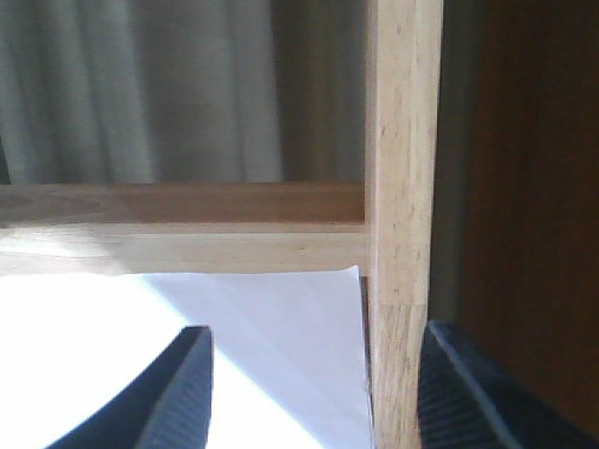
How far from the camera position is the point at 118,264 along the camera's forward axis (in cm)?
33.3

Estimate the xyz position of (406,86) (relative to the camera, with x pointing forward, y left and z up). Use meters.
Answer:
(0.163, -0.029, 0.038)

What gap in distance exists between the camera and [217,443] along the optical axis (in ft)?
0.728

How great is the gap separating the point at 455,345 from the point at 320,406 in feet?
0.442

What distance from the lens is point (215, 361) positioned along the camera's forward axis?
0.722 feet

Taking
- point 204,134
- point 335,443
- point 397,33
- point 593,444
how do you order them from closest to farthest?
point 593,444 < point 397,33 < point 335,443 < point 204,134

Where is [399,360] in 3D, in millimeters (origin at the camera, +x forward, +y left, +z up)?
(200, -33, -46)

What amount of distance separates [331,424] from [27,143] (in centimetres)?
51.4

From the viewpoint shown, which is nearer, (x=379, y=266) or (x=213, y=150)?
(x=379, y=266)

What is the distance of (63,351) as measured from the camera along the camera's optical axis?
28.6 cm

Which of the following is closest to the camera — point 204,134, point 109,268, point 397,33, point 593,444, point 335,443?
point 593,444

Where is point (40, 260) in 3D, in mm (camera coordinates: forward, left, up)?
(340, 144, -20)

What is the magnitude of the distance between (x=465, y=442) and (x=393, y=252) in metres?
0.095

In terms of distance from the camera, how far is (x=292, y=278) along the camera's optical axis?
1.048ft

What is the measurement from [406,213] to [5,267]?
25.7 centimetres

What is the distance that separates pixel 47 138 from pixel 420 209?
526mm

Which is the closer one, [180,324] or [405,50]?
[405,50]

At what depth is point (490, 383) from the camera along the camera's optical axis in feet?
0.301

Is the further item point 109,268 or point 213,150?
point 213,150

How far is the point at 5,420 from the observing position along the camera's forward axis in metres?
0.250

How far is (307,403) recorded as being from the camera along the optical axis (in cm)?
23.1

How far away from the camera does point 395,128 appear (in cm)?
16.9
